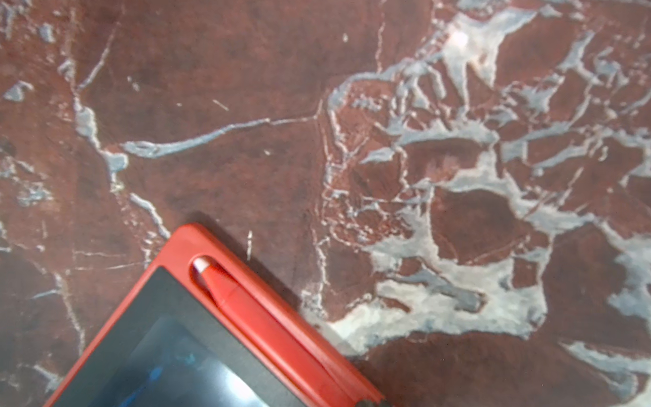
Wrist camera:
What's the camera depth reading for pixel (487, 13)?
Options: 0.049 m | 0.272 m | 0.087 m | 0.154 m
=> 0.087 m
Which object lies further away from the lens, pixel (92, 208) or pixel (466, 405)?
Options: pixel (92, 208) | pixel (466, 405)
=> pixel (92, 208)
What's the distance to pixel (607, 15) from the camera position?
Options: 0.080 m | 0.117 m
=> 0.080 m
